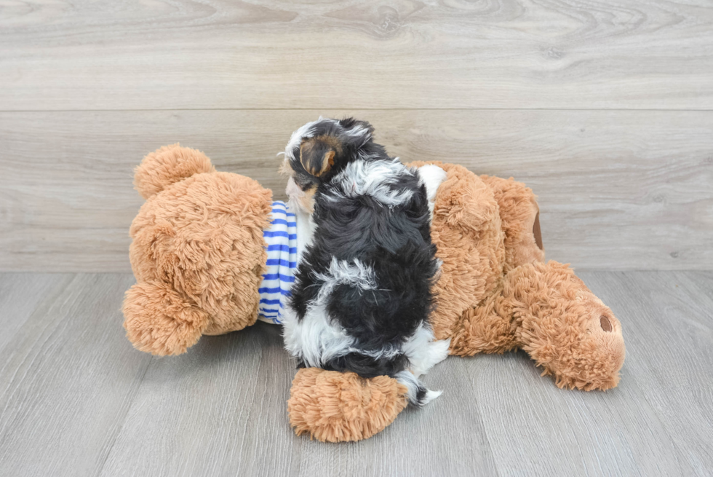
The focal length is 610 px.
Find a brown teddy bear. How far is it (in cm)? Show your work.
Position in the image: (469, 286)
Endpoints: (131, 253), (618, 322)
Span in pixels = sqrt((618 - 131)^2 + (322 - 253)^2) = 492 px
Actual span: about 44.8 cm
Distance from the camera = focal length * actual span / span in pixels = 610 * 44.8 / 492 = 55.5 cm
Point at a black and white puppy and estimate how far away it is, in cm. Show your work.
Position in the image: (361, 258)
Endpoints: (340, 120), (414, 404)
Span in pixels = sqrt((414 - 340)^2 + (404 - 120)^2) = 293 px
Actual span: about 24.5 cm
Distance from the camera = focal length * actual span / span in pixels = 610 * 24.5 / 293 = 51.0 cm
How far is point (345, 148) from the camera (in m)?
0.509
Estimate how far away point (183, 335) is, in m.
0.535
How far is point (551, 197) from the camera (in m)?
0.696
